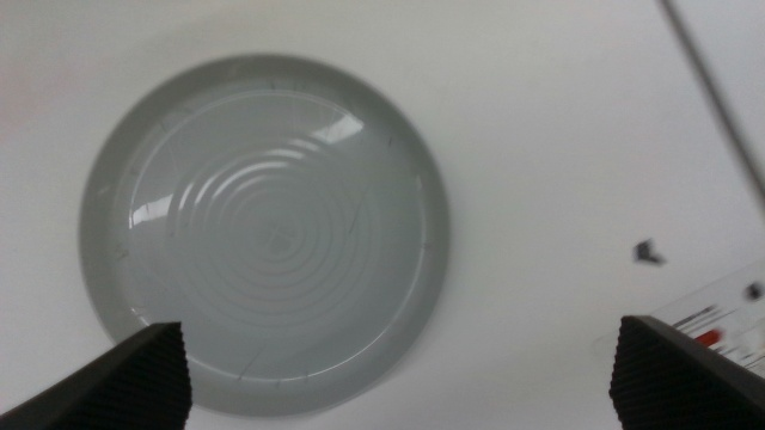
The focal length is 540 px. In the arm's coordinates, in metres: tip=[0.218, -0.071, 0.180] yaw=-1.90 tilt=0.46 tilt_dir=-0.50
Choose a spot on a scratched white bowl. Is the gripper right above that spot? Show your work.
Scratched white bowl: pixel (264, 222)
Spot straight below the gripper: (367, 310)
Error right in the picture: about -0.054 m
Error up in the picture: about 0.045 m
Picture right, in the arm's axes = (cos(yaw), sin(yaw)) = (cos(-1.90), sin(-1.90)) = (-0.323, -0.946)
Picture up, in the arm's axes = (-sin(yaw), cos(yaw)) = (0.946, -0.323)
Move = error right * picture right + error up * picture up = -0.054 * (-0.323, -0.946) + 0.045 * (0.946, -0.323) = (0.060, 0.037) m
Goal = tip + move = (0.218, -0.071) + (0.060, 0.037) = (0.278, -0.034) m
Distance to move = sqrt(0.060^2 + 0.037^2) = 0.070 m
Lined up (within 0.02 m)? 0.070 >= 0.02, so no
